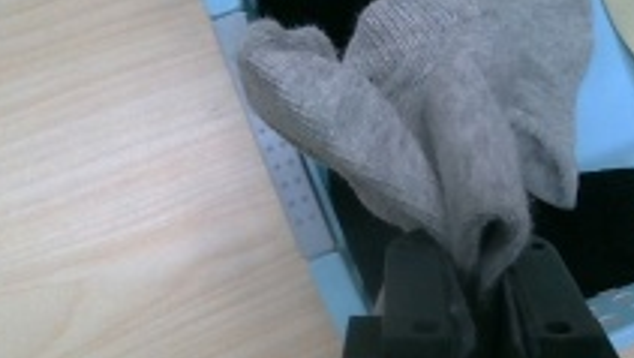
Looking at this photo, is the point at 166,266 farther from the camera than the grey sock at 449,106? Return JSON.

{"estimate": true}

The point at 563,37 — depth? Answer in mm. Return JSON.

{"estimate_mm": 271}

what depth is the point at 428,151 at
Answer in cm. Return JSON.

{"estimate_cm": 11.1}

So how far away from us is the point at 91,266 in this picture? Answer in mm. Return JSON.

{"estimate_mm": 285}

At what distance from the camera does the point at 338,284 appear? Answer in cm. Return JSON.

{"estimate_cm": 20.3}

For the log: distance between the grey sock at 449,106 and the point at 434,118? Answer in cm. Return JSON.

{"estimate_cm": 0.3}

